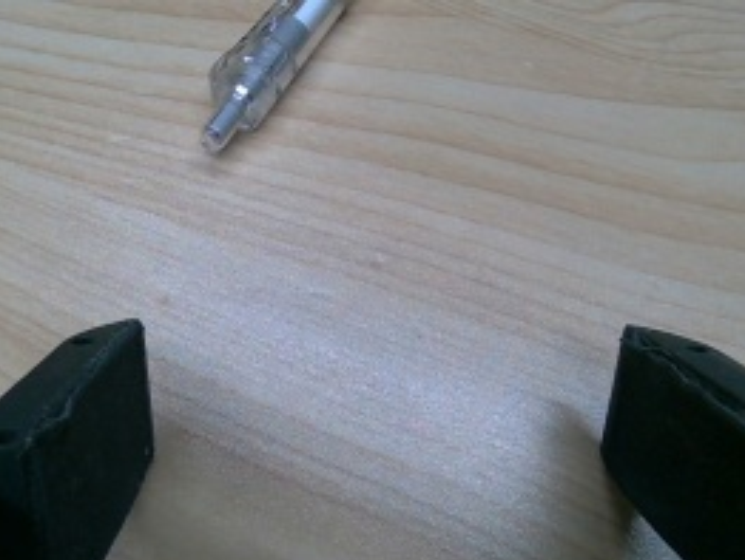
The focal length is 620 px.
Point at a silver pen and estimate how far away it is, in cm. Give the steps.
Location: (254, 72)
Opposite edges: (236, 44), (289, 84)
Span in pixels = √((289 − 236)² + (84 − 44)²) = 66 px
True span ≈ 1.4 cm
Depth = focal length × true span ÷ span in pixels = 620 × 1.4 ÷ 66 = 13.2 cm
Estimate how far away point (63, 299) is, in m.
0.115
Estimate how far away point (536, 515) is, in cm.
9.8
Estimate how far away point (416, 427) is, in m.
0.104
